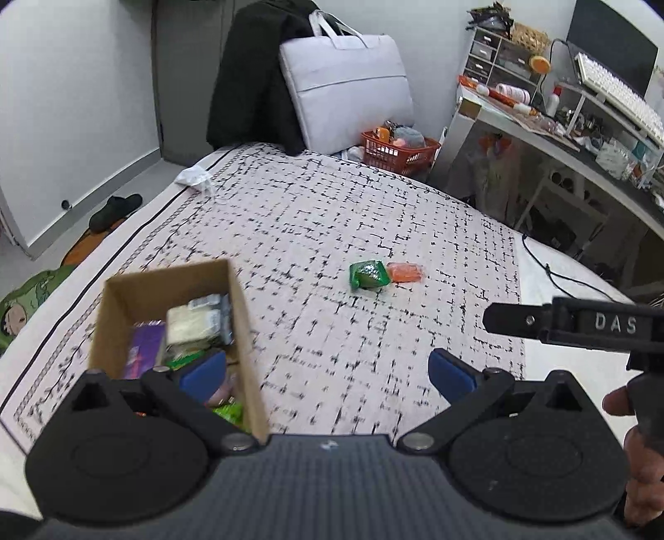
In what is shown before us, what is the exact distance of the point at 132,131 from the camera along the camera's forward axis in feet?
3.910

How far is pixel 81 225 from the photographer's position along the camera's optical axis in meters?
1.046

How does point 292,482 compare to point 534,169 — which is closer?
point 292,482

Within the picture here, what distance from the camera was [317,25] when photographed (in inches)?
22.38

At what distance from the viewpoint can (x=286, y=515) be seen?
3.9 centimetres

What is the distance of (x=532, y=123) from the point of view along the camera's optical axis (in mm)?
465

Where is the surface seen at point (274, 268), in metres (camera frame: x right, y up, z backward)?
(-0.076, 0.012, -0.432)

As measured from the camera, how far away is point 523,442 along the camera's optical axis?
0.166ft

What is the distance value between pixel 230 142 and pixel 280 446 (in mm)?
710

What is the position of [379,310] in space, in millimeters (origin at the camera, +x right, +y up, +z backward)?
(67, -43, -397)

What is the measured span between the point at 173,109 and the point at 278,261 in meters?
1.350

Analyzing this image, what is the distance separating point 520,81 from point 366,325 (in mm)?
790

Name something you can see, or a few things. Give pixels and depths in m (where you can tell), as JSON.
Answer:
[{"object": "black garment", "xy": [253, 79], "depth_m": 0.543}, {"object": "grey bag", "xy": [346, 87], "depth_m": 0.613}, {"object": "green snack packet", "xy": [369, 275], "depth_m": 0.401}, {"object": "red basket", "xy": [398, 155], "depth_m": 0.615}, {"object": "patterned bed cover", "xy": [315, 216], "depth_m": 0.513}, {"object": "cluttered desk", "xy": [581, 137]}]

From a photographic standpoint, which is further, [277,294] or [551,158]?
[551,158]

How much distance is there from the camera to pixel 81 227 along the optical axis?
3.409 ft

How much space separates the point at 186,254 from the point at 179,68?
123.6 centimetres

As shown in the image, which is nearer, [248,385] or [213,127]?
[248,385]

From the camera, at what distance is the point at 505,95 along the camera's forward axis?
0.578 m
